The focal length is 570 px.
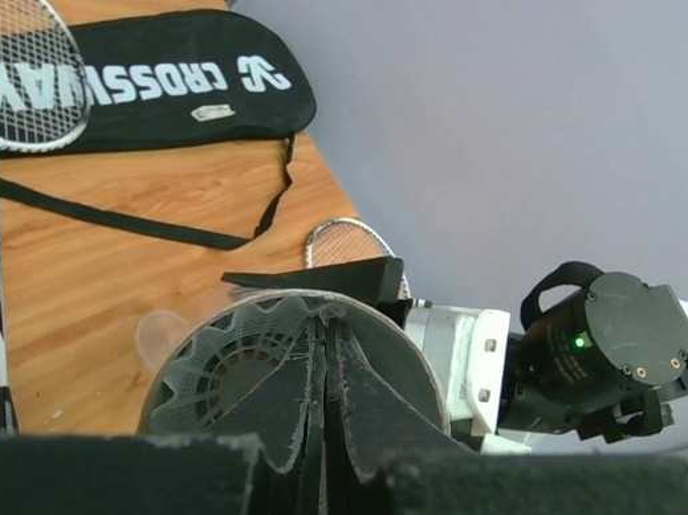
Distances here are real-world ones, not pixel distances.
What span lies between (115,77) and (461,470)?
0.719m

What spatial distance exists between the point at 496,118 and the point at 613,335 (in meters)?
0.660

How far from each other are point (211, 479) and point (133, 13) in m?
0.841

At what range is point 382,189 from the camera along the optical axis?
0.977 m

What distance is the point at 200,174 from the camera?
2.281 ft

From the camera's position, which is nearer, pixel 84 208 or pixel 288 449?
pixel 288 449

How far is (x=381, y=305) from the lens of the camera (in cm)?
30.0

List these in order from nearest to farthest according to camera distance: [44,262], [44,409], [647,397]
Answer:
1. [647,397]
2. [44,409]
3. [44,262]

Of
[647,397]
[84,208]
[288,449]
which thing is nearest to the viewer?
[288,449]

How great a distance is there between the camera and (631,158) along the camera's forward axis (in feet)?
2.608

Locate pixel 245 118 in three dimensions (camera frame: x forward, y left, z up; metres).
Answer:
(0.785, 0.136, 0.191)

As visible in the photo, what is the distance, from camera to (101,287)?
20.40 inches

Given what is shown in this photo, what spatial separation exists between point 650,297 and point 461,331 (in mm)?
116

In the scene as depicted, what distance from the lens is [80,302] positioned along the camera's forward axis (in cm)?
49.5

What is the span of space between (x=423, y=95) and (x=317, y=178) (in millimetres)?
211

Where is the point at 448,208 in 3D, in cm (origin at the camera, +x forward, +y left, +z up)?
(93.3, -16.8, 7.9)

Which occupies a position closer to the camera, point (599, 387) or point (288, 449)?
point (288, 449)

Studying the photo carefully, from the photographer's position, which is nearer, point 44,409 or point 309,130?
point 44,409

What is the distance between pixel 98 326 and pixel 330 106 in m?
0.611

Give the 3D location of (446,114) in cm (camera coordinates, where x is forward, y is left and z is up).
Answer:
(89.5, -15.8, 22.3)

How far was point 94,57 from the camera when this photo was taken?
64.6cm

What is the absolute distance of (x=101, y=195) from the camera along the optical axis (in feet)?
1.866

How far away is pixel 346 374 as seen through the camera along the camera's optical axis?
102mm
